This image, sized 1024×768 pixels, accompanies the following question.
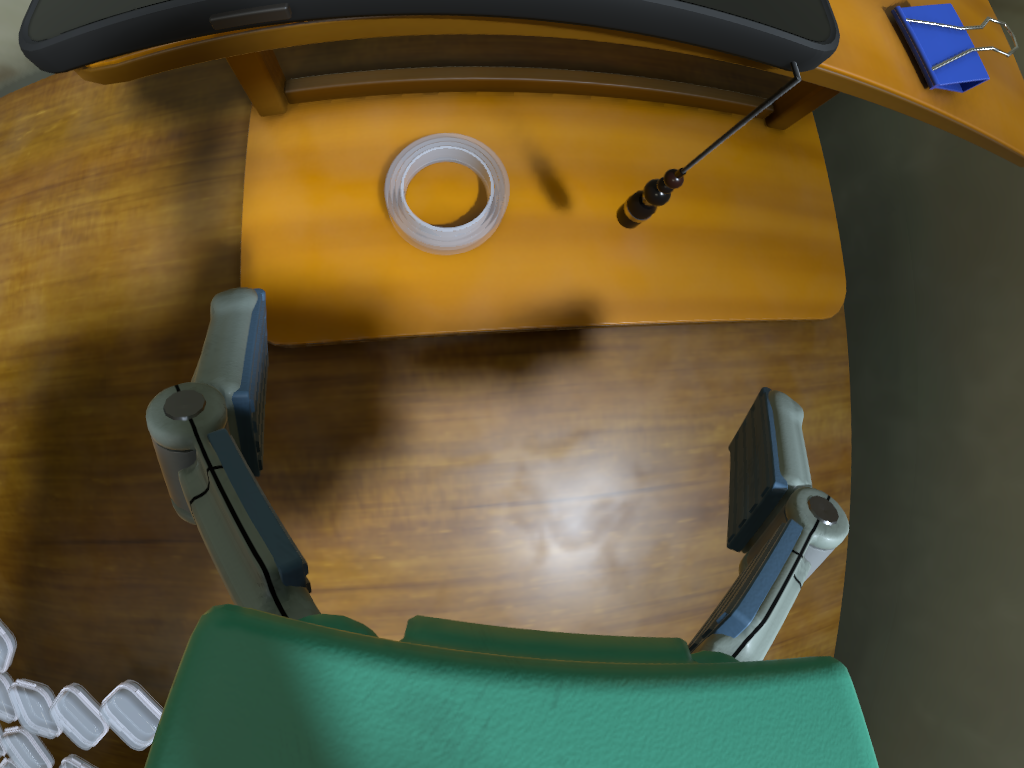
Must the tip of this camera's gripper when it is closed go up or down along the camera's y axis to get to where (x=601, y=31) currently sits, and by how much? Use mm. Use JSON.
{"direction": "up", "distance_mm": 64}

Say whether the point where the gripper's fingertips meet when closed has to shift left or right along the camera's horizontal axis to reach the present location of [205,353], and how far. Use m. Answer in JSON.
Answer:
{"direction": "left", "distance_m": 0.062}

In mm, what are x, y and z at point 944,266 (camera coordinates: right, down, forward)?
(271, -74, 239)

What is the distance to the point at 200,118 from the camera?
0.658 feet

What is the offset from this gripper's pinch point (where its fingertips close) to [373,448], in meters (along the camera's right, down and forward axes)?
(-0.061, 0.030, 0.088)

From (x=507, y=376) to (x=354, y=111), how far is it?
14.0cm

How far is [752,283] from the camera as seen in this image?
23.3 centimetres

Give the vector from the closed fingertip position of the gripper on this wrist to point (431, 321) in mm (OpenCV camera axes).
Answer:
(-35, -23, 83)

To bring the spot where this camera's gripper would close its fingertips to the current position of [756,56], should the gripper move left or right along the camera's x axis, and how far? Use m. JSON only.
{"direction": "right", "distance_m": 0.045}

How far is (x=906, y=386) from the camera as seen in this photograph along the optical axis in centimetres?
28.3

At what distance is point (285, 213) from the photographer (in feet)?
0.656

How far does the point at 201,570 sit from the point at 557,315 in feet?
0.664

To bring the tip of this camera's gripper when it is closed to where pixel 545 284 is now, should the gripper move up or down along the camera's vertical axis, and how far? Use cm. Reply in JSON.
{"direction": "up", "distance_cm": 4.0}

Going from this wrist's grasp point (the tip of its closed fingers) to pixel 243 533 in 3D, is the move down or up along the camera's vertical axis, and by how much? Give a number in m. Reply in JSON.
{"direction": "down", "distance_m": 0.023}

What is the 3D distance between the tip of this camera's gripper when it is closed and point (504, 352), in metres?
0.097

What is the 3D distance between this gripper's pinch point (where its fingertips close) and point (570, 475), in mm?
112

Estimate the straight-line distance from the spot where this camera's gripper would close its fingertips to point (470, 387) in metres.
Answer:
0.096

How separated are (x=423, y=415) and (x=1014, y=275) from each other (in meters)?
0.328

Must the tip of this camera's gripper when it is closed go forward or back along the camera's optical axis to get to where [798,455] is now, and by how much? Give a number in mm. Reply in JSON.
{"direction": "back", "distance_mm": 23}

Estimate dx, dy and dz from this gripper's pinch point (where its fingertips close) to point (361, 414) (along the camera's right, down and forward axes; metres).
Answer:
(-0.066, 0.015, 0.087)
